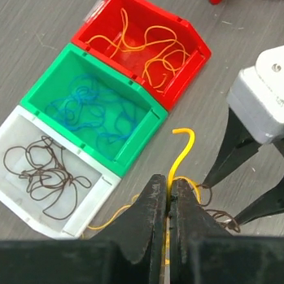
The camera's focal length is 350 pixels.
I wonder if the white bin at pixel column 10, row 202 is further away from the camera than the point at column 144, row 50.
Answer: No.
I wonder if the point at column 107, row 170 is further away from the camera than the point at column 203, row 11.
Answer: No.
distance from camera to the red bin at pixel column 185, row 80?
Answer: 21.1 inches.
Estimate depth: the point at column 63, row 67.
Answer: 21.7 inches.
Is the point at column 81, row 142 at a shallower depth than the point at column 225, row 61?
Answer: Yes.
Tell me the distance from the viewpoint to the green bin at pixel column 140, row 140.
Answer: 20.7 inches.
So how far away from us is the point at column 134, row 89 in this picture?
Answer: 19.8 inches.
What's the distance between the red bin at pixel column 185, row 80 and the green bin at pixel column 140, row 140?
Answer: 4.6 inches.
